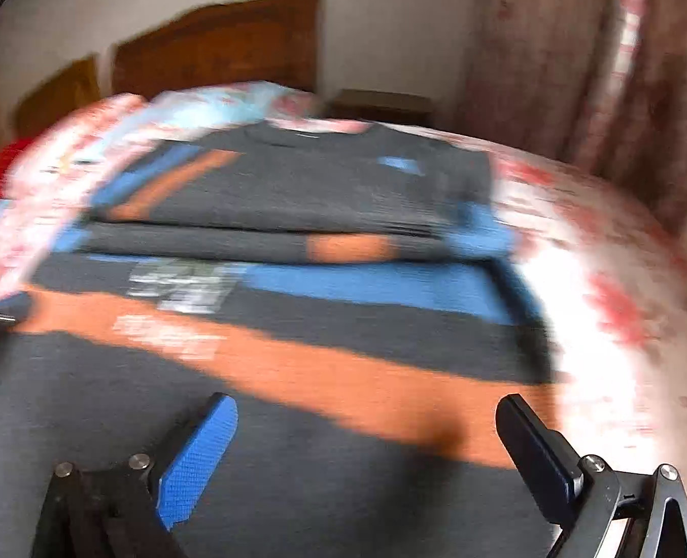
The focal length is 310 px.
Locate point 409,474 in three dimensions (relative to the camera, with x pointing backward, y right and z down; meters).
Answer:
(-0.103, 0.025, 0.076)

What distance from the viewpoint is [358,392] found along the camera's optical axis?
0.128m

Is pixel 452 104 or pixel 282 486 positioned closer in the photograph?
pixel 282 486

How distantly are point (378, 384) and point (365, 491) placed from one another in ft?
0.157

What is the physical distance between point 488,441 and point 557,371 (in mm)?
56

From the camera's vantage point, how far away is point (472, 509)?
0.295ft

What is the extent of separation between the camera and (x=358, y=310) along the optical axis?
159mm

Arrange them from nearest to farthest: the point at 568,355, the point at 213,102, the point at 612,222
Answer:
1. the point at 568,355
2. the point at 612,222
3. the point at 213,102

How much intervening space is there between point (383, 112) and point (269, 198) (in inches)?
50.94

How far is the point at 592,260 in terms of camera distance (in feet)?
0.670

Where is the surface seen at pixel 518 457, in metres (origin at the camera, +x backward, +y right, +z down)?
(-0.079, 0.058, 0.059)

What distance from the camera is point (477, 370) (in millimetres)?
133

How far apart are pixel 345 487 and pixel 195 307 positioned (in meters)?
0.121

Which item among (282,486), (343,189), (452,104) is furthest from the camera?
(452,104)

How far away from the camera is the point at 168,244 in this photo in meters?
0.189

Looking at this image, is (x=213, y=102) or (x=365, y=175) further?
(x=213, y=102)

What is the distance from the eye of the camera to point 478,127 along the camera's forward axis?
100.5cm

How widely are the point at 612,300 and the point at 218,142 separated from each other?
0.420m

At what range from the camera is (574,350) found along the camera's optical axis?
0.475 ft

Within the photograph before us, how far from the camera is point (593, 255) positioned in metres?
0.210

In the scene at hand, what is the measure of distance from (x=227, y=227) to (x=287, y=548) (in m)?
0.180

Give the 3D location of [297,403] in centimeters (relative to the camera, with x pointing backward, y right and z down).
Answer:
(-12.6, -2.0, 5.3)

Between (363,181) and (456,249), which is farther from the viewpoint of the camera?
(363,181)
